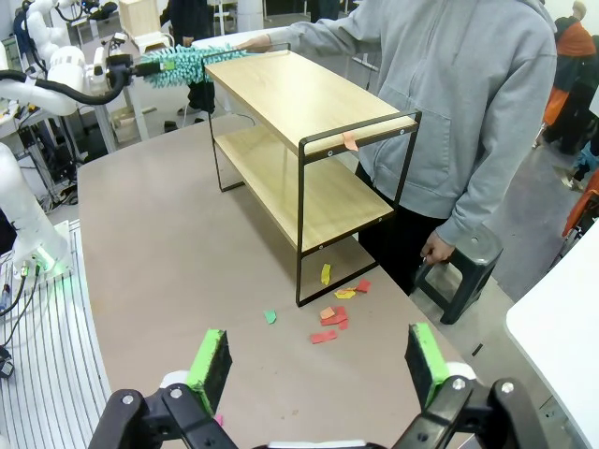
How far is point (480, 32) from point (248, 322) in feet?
2.369

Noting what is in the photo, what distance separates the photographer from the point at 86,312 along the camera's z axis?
755 millimetres

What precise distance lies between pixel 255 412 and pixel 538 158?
3424mm

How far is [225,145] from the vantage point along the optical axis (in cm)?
72.9

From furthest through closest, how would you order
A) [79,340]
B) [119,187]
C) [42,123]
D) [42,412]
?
[42,123] → [119,187] → [79,340] → [42,412]

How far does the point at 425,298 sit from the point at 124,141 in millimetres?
2661

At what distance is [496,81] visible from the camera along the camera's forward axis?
1.766ft

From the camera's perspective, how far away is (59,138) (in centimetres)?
237.8

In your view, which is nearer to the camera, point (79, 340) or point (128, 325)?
point (128, 325)

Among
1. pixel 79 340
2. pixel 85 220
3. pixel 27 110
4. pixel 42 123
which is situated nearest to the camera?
pixel 79 340

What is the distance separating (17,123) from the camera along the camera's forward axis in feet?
5.290

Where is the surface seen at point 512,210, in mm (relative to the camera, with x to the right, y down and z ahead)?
(1574, -159, 2140)

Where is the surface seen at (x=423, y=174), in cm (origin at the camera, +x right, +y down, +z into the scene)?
(30.0, -14.0, 76.7)

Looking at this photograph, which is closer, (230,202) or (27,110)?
(230,202)

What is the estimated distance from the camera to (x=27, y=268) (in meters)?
0.768

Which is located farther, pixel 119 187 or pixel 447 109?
pixel 119 187

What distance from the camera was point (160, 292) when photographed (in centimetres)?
65.5

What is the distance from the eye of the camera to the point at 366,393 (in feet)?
1.715

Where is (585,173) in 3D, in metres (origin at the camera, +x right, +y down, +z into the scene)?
(2.742, -0.564, 2.353)

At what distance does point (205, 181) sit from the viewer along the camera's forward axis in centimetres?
90.1

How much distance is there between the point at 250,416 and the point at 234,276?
0.291 metres

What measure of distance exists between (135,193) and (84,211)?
6.33 inches

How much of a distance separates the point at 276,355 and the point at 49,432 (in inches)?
23.28
